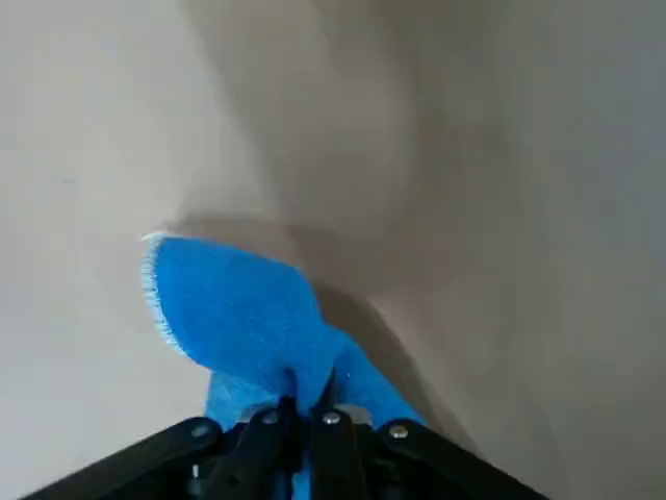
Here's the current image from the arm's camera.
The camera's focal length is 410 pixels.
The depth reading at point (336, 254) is eighteen centimetres.
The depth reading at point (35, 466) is twenty-three centimetres.
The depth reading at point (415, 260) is eighteen centimetres.
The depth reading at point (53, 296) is twenty-one centimetres.
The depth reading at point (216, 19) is seventeen centimetres.
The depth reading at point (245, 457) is nine centimetres.
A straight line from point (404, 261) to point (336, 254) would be three centimetres long.
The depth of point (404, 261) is eighteen centimetres.
